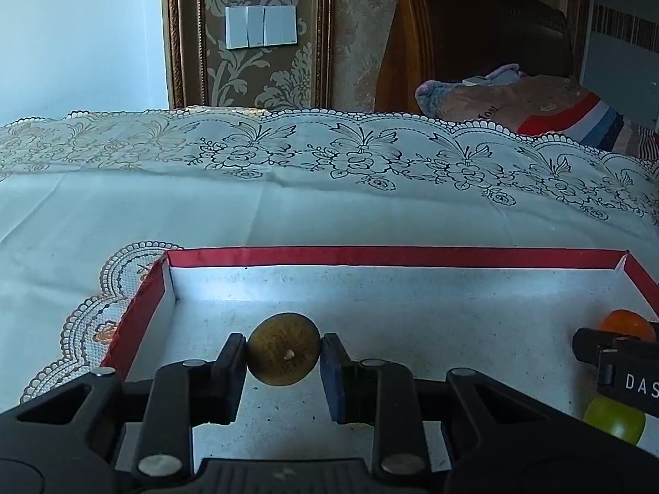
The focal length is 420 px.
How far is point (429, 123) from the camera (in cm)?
48.9
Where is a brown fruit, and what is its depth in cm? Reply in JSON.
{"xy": [285, 344], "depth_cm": 14.1}
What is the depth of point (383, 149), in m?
0.428
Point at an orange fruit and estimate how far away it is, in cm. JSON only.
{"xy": [623, 321], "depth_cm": 16.9}
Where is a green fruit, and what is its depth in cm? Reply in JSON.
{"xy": [614, 414], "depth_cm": 12.8}
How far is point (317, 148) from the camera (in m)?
0.433
